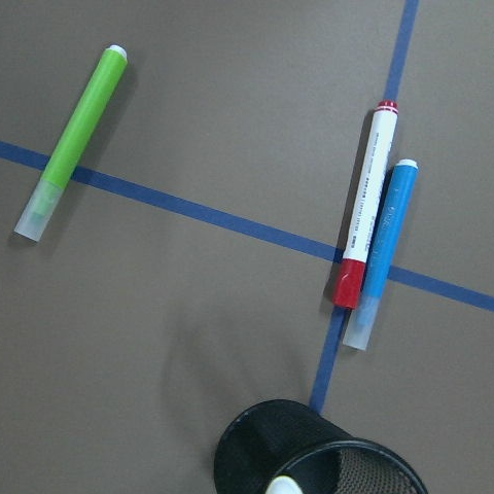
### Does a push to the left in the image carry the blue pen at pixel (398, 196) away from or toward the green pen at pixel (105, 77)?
toward

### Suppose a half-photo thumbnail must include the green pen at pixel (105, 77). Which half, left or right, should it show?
left

